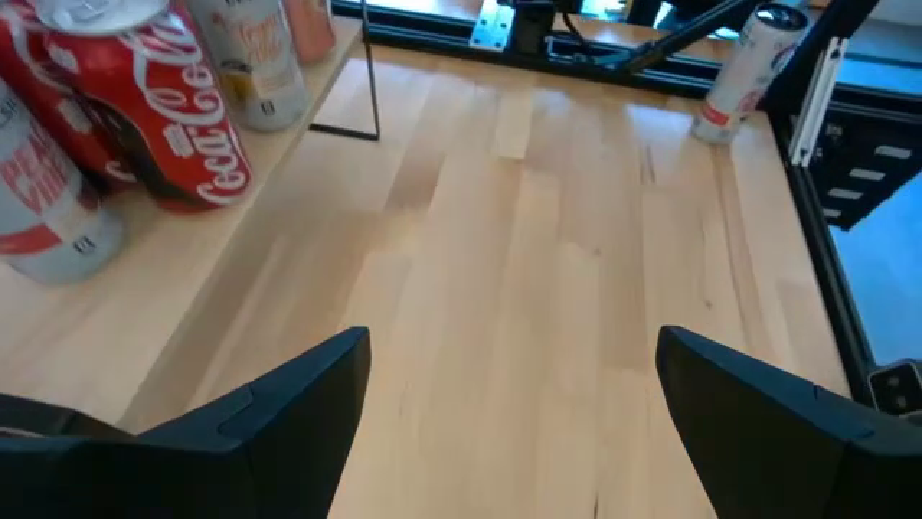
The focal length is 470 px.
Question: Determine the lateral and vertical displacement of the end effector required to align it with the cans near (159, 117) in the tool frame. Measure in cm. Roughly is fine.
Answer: Slide 17 centimetres to the left and 5 centimetres up.

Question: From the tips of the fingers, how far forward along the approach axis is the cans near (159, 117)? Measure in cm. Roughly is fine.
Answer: Looks like 15 centimetres.

